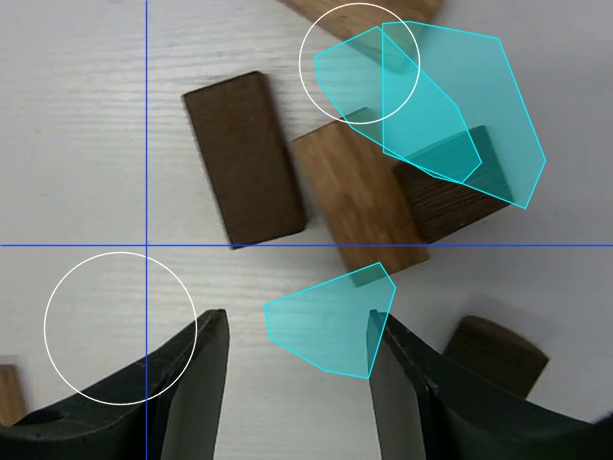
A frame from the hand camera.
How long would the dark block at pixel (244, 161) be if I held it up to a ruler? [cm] Approx. 5.9 cm
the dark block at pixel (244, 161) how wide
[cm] Approx. 3.1 cm
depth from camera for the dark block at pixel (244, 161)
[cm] Approx. 18.8 cm
